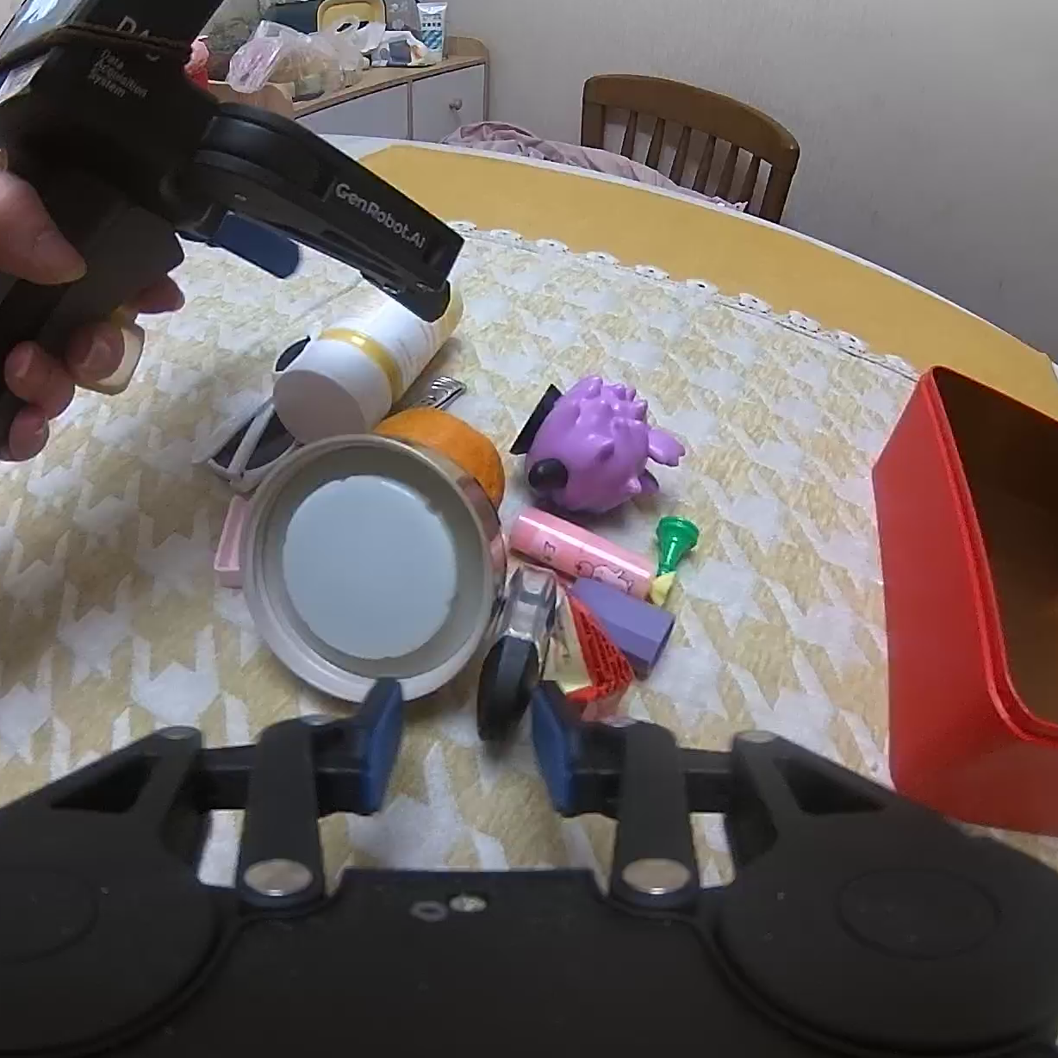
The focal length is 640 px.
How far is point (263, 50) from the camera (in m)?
0.578
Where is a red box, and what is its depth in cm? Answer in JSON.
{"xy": [998, 711], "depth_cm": 12.8}
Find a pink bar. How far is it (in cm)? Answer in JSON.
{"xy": [567, 548], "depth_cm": 22.0}
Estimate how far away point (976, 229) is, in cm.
79.5
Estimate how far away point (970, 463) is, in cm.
25.3
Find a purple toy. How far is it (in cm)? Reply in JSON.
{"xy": [586, 443], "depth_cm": 21.7}
